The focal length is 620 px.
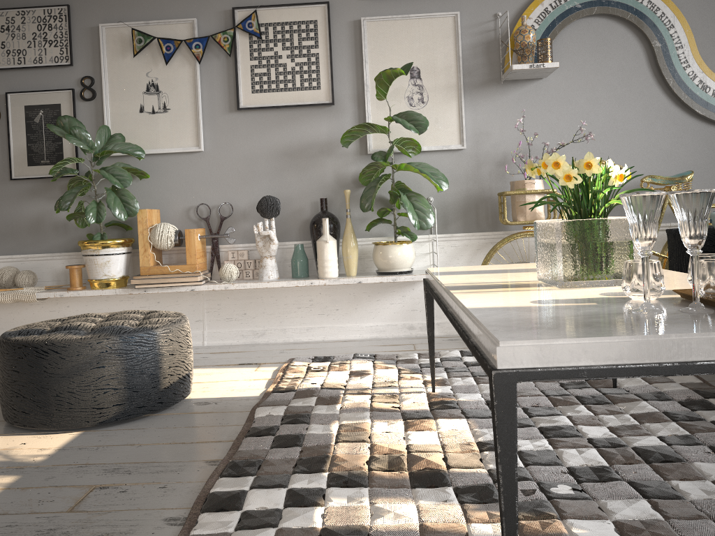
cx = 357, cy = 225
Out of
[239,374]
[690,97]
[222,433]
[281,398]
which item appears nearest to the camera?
[222,433]

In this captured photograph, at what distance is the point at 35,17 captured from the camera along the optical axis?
3.70m

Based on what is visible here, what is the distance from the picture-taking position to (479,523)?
137cm

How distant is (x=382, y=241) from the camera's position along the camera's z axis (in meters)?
3.58

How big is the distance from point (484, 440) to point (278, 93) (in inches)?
96.1

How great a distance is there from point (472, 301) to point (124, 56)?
10.0 ft

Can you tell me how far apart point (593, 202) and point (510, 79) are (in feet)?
7.07

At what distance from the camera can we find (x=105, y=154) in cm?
339

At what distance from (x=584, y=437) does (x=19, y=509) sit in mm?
1594

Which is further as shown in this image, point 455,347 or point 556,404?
point 455,347

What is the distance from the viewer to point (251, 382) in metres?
2.79

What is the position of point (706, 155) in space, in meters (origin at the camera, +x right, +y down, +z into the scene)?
(2.04, -0.41, 3.61)

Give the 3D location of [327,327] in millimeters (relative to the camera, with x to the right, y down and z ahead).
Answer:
(-181, 607, 3678)

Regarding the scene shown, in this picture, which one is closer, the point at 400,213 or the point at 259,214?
the point at 400,213

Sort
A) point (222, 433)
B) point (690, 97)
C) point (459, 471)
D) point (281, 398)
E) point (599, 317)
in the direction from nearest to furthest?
1. point (599, 317)
2. point (459, 471)
3. point (222, 433)
4. point (281, 398)
5. point (690, 97)

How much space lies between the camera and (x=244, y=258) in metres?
3.60

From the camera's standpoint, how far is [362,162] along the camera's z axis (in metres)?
3.67

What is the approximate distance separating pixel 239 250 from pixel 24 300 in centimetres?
123

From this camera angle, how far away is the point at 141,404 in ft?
7.49

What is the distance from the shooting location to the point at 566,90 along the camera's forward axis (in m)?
3.63

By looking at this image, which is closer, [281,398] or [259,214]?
[281,398]

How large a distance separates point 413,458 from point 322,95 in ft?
7.89

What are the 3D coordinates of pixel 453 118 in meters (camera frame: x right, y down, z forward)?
(0.56, -0.63, 3.63)
